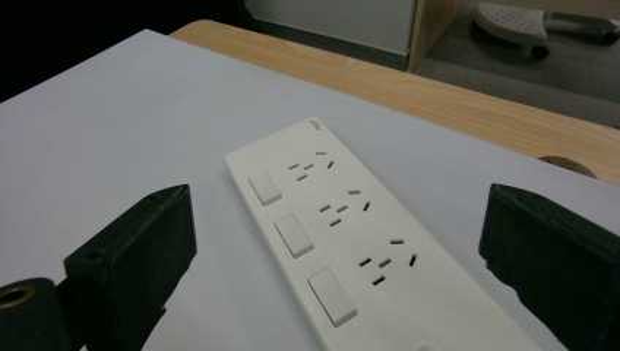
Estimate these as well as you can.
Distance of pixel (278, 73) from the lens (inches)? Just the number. 14.3
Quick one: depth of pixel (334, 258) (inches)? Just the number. 7.2
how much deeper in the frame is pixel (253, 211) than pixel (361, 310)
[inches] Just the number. 1.9
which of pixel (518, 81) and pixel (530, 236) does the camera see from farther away pixel (518, 81)
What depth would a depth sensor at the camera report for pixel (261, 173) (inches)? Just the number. 9.1
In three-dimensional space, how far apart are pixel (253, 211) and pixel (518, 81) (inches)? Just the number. 58.9
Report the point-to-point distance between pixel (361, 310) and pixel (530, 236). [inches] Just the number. 4.1
